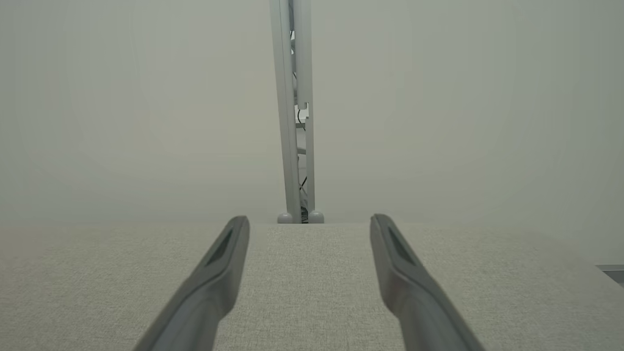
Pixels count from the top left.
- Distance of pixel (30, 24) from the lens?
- 24.4 inches
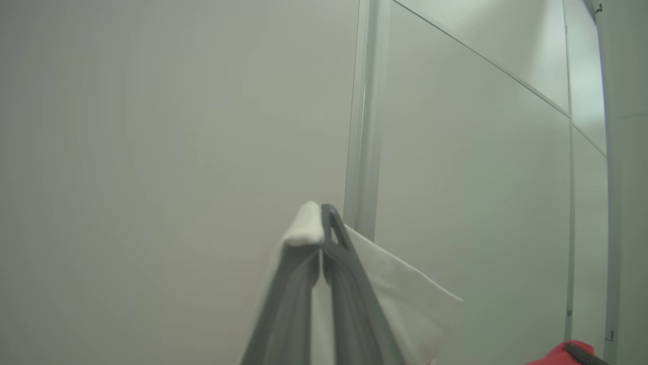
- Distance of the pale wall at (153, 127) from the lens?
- 11.2 inches
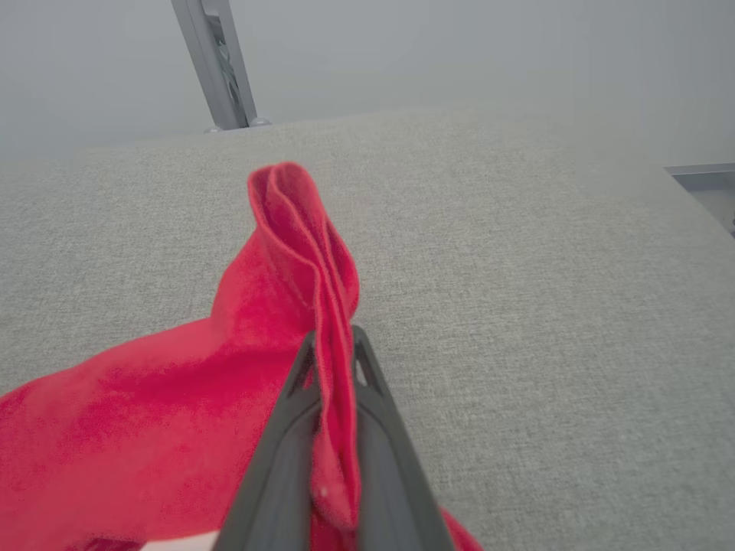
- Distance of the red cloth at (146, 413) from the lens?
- 5.3 inches
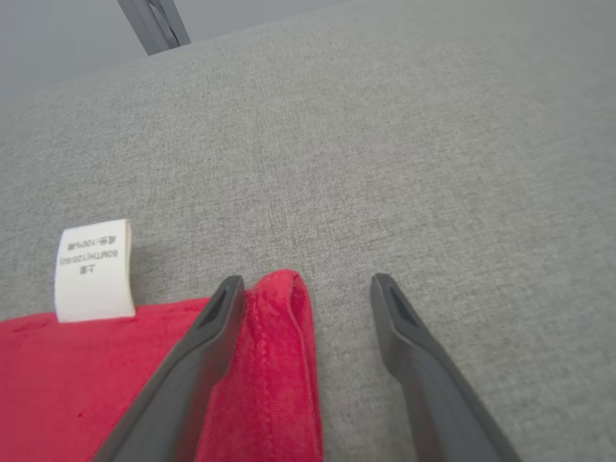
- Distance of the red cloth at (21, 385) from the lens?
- 3.7 inches
